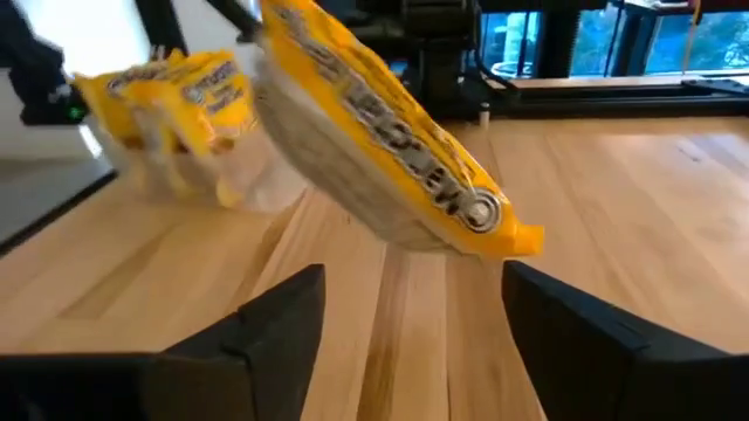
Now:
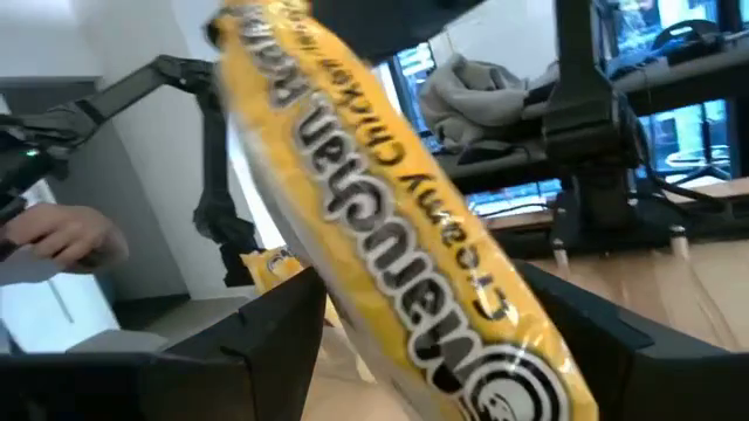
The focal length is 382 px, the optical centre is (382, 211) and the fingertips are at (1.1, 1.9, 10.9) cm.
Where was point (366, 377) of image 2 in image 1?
[226, 202]
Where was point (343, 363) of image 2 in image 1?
[198, 191]
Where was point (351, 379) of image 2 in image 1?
[205, 204]
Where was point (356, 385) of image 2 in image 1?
[210, 209]
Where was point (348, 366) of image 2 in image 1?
[205, 194]
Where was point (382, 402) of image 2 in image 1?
[237, 221]
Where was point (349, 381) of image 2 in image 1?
[202, 206]
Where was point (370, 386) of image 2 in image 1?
[227, 209]
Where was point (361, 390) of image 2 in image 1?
[216, 213]
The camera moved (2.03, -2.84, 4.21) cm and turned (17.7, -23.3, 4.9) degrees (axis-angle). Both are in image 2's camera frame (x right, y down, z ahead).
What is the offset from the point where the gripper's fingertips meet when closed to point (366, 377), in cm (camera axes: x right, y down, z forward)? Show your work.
Same point in image 1: (226, 202)
Lens distortion: small
With the camera's turn undone = (226, 202) rotated by (-17.7, 23.3, -4.9) degrees = (392, 327)
Disparity in y = 327 - 377 = -50 px
Pixels from centre = 327 - 211 = 116 px
Depth = (focal length × move down - pixels from centre × move ahead) / disparity = (382 × (-2.84) - 116 × 4.21) / (-50) = (-1084.88 - 488.36) / (-50) = -1573.24 / (-50) = 31.5 cm
Right of the camera = (x - centre x) × depth / focal length = (366 - 382) × 31.5 / 382 = -1.3 cm
Down from the camera = (y - centre y) × depth / focal length = (377 - 211) × 31.5 / 382 = 13.7 cm
From the fingertips = (right, down, depth) - fingertips = (-1.3, 13.7, 31.5) - (1.1, 1.9, 10.9) = (-2.4, 11.8, 20.6) cm
Between the fingers? no
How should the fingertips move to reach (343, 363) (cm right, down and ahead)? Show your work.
Same point in image 1: (198, 191)
Lens distortion: small
With the camera's turn undone = (198, 191) rotated by (-17.7, 23.3, -4.9) degrees = (368, 317)
Disparity in y = 317 - 363 = -46 px
Pixels from centre = 317 - 211 = 106 px
Depth = (focal length × move down - pixels from centre × move ahead) / disparity = (382 × (-2.84) - 106 × 4.21) / (-46) = (-1084.88 - 446.26) / (-46) = -1531.14 / (-46) = 33.3 cm
Right of the camera = (x - centre x) × depth / focal length = (343 - 382) × 33.3 / 382 = -3.4 cm
Down from the camera = (y - centre y) × depth / focal length = (363 - 211) × 33.3 / 382 = 13.3 cm
From the fingertips = (right, down, depth) - fingertips = (-3.4, 13.3, 33.3) - (1.1, 1.9, 10.9) = (-4.5, 11.4, 22.4) cm
Between the fingers? no
